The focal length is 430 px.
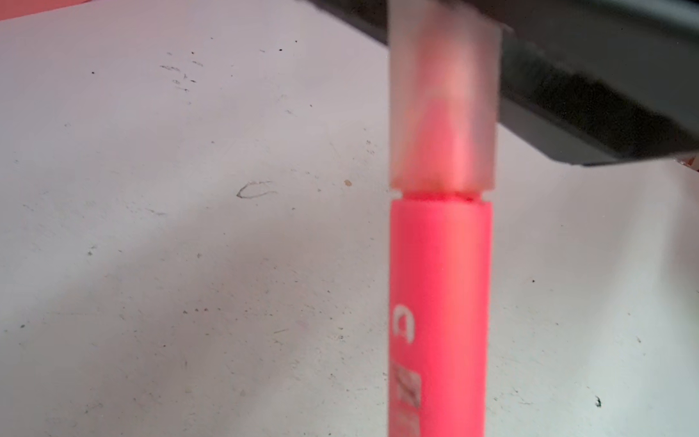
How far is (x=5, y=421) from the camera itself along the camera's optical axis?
9.24 inches

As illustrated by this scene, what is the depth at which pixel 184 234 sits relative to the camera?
32.6cm

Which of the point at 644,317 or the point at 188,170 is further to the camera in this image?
the point at 188,170

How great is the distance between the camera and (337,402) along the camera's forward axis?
0.246 meters

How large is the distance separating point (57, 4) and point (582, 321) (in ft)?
2.083

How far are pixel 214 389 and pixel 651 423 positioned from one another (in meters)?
0.272

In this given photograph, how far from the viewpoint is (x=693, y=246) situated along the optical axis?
0.367 meters

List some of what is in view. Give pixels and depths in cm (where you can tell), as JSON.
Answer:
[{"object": "neon pink pen", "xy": [436, 340], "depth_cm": 5.5}, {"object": "pale translucent pen cap", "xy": [441, 100]}]

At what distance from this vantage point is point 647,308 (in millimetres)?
309

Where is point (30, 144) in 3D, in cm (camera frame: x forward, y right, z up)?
(37.7, -23.1, 4.9)

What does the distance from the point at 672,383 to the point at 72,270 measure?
0.404m

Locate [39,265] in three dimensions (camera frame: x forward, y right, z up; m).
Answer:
(0.300, -0.183, -0.029)

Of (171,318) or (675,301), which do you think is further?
(675,301)

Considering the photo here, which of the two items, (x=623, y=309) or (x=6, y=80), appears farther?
(x=6, y=80)

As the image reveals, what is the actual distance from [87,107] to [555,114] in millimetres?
431

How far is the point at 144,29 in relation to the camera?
52.7 cm

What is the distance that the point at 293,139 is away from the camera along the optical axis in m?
0.418

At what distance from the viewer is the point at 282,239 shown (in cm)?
33.0
